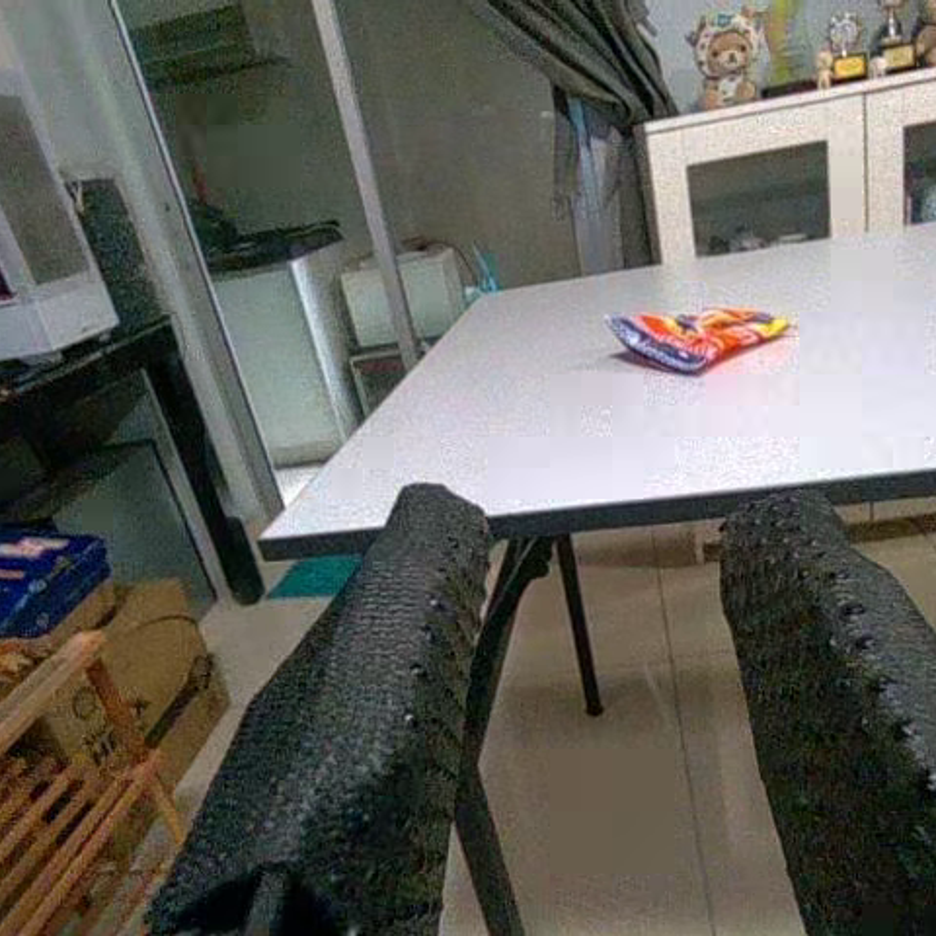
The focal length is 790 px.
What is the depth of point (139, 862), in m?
1.077
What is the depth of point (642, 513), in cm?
44.0
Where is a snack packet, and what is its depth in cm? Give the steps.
Pixel: (687, 342)
Endpoints: (626, 346), (780, 334)
Size in pixels = sqrt((780 - 626)^2 + (346 - 334)^2) = 154 px
Physical size ≈ 12.5 cm
Depth = focal length * physical size / size in pixels = 790 * 12.5 / 154 = 64.1 cm
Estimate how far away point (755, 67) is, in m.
1.458
